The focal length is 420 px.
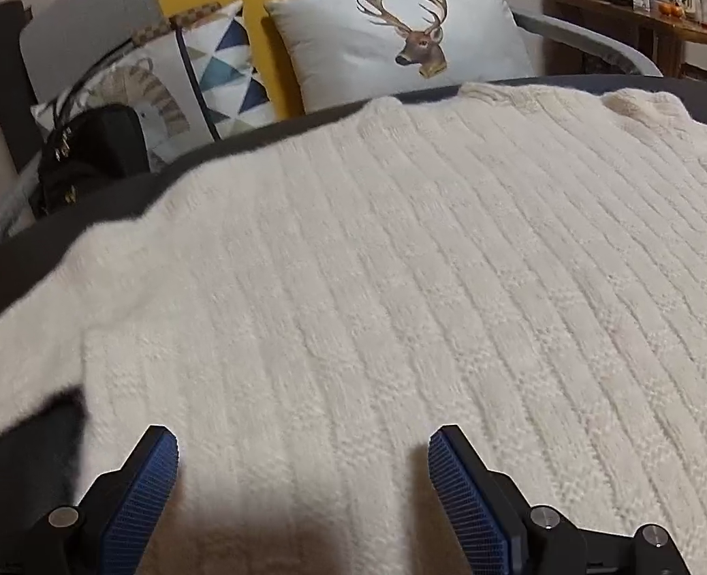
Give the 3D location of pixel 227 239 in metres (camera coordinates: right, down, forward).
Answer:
(-0.074, -0.030, 0.241)

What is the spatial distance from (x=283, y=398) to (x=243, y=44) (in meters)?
0.79

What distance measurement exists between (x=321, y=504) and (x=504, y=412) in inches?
2.71

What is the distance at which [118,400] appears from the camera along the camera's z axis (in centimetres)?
16.0

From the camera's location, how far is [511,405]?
13.5 cm

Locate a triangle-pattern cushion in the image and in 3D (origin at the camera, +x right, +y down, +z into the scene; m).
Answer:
(226, 66), at (-0.229, -0.432, 0.705)

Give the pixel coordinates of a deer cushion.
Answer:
(403, 39)

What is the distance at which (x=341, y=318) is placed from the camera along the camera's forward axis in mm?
178

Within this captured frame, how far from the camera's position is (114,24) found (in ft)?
2.25

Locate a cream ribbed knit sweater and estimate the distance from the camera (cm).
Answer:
(376,277), 19.2 cm

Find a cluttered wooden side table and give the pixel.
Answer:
(632, 16)

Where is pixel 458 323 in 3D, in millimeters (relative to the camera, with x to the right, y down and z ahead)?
(42, 14, 164)

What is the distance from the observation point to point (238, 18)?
27.20 inches

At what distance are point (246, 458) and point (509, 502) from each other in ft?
0.31

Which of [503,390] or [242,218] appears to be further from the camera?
[242,218]

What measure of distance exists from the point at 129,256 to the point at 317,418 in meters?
0.19

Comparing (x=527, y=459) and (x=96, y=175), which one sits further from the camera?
(x=96, y=175)

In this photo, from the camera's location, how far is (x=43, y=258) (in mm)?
327

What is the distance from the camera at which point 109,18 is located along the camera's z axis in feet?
2.23

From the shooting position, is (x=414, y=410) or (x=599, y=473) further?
(x=414, y=410)

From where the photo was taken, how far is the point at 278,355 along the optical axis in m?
0.17

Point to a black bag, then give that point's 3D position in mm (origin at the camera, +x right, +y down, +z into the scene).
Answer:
[90, 155], at (-468, -256, 632)
